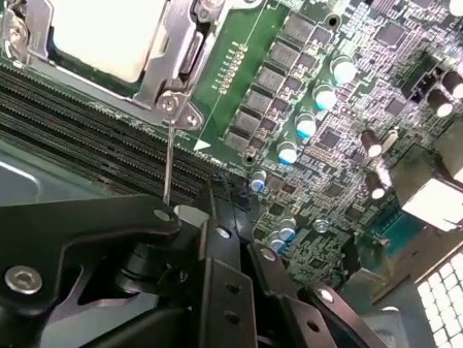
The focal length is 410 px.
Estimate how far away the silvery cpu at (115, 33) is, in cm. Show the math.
Real size ≈ 4.2 cm
Edges: (54, 33), (154, 33)
Size in the image = 154 − 54 = 100 px
Distance = focal length × real size / size in the image = 410 × 4.2 / 100 = 17.2 cm
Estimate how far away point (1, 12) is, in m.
0.171
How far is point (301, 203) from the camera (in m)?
0.204
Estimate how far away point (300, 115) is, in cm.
17.5
